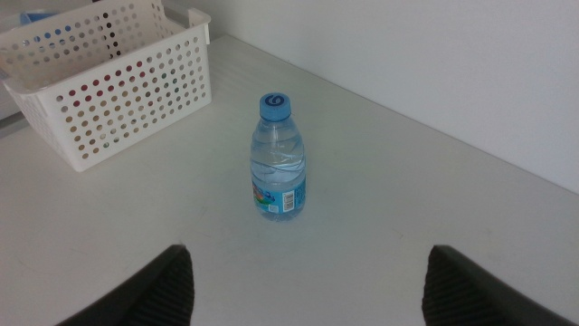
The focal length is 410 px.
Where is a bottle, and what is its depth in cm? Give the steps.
Pixel: (278, 158)
Edge pixels: (250, 156), (305, 156)
Span in pixels = 305 − 250 = 55 px
True span ≈ 6.1 cm
Depth = focal length × true span / span in pixels = 410 × 6.1 / 55 = 45.5 cm
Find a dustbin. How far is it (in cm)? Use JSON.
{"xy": [118, 91], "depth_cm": 54.5}
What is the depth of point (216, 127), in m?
0.65
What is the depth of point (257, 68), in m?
0.78
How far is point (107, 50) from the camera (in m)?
0.70
